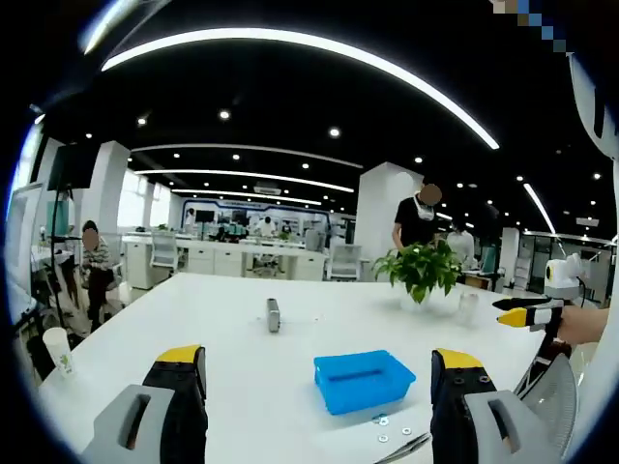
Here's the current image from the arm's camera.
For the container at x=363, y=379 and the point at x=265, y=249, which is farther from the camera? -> The point at x=265, y=249.
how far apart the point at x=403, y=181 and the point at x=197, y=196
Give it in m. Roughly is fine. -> Roughly 5.8 m.
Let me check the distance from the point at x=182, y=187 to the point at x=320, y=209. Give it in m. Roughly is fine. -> Roughly 4.6 m.
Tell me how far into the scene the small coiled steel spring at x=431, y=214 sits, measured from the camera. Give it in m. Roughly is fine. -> Small coiled steel spring not found.
